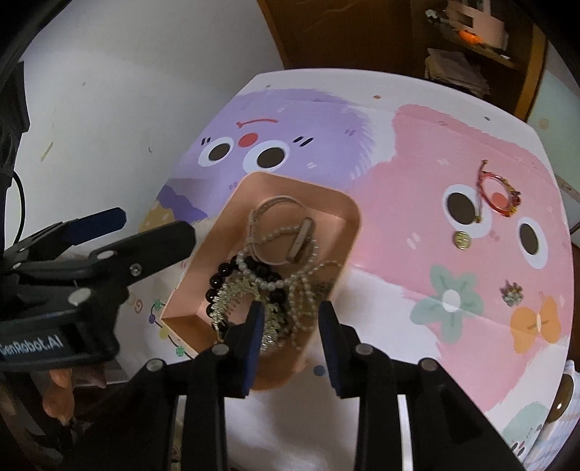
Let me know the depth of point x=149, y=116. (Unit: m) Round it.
0.59 meters
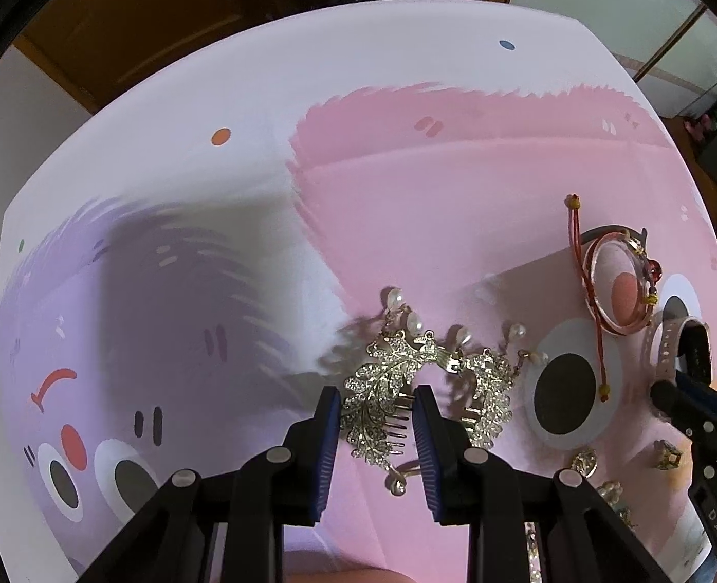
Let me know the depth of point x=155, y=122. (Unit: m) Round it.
0.16 meters
